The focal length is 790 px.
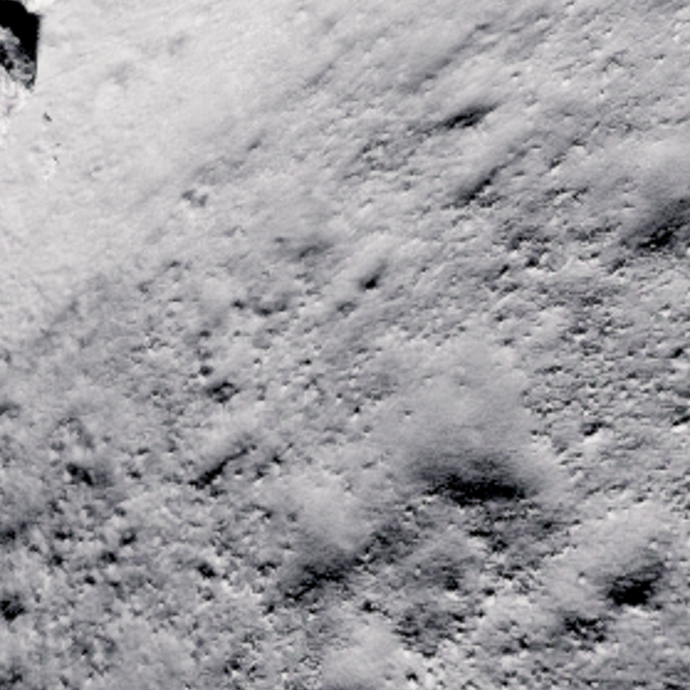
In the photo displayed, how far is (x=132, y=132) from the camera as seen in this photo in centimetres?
1423

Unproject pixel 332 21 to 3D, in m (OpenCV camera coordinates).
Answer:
(-0.24, -4.86, 11.58)

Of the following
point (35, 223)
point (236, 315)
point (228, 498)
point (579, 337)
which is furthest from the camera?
point (35, 223)

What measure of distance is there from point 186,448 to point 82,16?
1173cm

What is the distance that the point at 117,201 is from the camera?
13725 millimetres

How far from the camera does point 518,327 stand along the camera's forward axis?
692 centimetres

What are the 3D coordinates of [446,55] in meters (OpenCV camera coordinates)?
(1.12, -3.42, 9.36)

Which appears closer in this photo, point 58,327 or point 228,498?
point 228,498

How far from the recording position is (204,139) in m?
12.8

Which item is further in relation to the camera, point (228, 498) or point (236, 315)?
point (236, 315)

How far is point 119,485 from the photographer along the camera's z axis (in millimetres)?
9890

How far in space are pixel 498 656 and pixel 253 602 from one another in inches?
103

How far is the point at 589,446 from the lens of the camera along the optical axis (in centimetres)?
599

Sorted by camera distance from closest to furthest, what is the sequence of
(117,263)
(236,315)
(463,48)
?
(463,48) < (236,315) < (117,263)

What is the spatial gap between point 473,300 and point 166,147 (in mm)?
7925

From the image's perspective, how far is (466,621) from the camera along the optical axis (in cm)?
601

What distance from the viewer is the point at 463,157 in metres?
8.41

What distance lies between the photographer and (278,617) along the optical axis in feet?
23.8

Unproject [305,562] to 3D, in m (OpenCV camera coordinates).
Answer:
(-0.42, 1.93, 7.33)

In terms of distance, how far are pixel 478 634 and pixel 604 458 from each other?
4.91 ft

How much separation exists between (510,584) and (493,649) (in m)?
0.44

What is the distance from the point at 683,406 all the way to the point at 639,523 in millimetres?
820

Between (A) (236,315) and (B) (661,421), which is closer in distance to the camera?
(B) (661,421)
